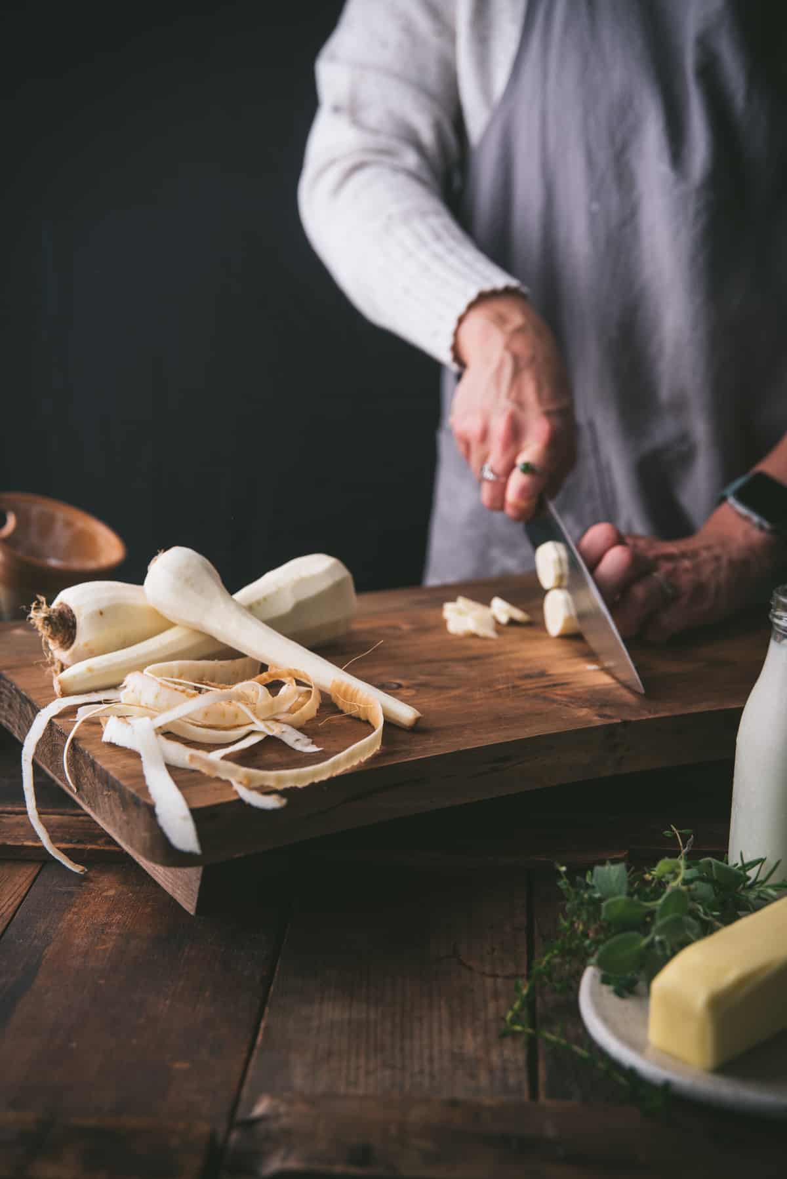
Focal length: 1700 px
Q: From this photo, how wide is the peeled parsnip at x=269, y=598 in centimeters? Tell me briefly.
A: 3.9 cm wide.
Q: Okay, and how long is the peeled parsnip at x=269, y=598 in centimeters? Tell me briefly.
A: It's about 20.7 cm long.
